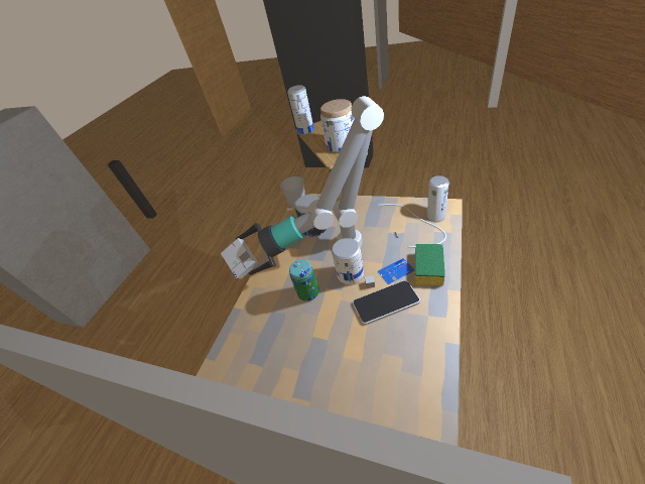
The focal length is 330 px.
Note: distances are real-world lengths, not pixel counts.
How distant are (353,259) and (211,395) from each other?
596 mm

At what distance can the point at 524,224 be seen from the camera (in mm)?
1849

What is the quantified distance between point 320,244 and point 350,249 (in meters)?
0.204

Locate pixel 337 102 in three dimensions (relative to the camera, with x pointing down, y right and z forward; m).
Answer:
(-0.371, 0.039, 0.865)

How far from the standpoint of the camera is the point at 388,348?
0.735 m

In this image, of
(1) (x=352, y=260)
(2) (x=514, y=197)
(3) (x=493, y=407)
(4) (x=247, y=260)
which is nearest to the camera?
(1) (x=352, y=260)

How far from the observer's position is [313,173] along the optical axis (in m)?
2.614

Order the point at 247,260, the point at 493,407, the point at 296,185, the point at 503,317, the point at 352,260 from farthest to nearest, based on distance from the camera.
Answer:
the point at 503,317
the point at 493,407
the point at 296,185
the point at 247,260
the point at 352,260

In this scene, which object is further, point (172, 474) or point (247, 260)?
point (172, 474)

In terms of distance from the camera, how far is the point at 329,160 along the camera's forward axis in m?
0.886

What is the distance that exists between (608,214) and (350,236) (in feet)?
5.656

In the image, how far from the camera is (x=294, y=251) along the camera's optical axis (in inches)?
39.68

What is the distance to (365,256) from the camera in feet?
3.086

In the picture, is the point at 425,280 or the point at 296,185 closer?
the point at 425,280

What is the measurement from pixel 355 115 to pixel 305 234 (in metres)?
0.423

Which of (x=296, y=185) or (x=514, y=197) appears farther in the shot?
(x=514, y=197)

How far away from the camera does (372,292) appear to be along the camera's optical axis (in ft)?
2.750

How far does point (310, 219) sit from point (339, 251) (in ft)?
0.362

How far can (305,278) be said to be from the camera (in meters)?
0.805

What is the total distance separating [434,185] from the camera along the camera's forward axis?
2.952 feet

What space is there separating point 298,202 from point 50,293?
1597 mm

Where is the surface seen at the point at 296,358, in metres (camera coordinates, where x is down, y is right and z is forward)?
(0.271, -0.060, 0.758)

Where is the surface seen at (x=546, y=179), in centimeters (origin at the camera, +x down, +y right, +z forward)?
(-39.4, 142.5, 207.2)
